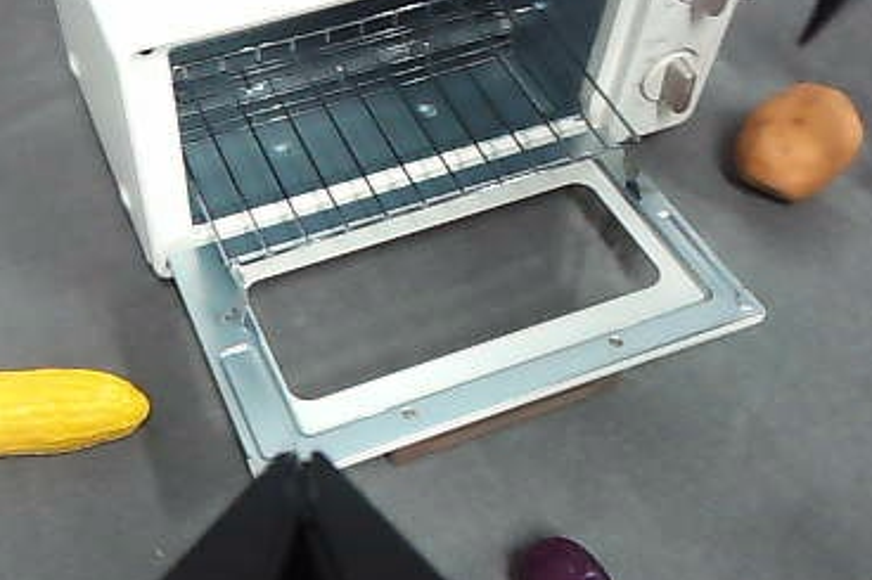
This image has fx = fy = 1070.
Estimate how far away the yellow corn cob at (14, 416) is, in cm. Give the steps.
True size ≈ 4.2 cm
Endpoints: (12, 373), (16, 454)
Size in pixels = sqrt((16 - 12)^2 + (454 - 373)^2) = 81 px
Depth = focal length * true size / size in pixels = 1070 * 4.2 / 81 = 55.5 cm
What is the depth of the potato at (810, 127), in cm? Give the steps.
True size ≈ 7.7 cm
Endpoints: (753, 185), (843, 95)
Size in pixels = sqrt((843 - 753)^2 + (185 - 95)^2) = 127 px
Depth = focal length * true size / size in pixels = 1070 * 7.7 / 127 = 64.9 cm
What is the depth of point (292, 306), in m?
0.645
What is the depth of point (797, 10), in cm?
80.6
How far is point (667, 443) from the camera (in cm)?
58.8
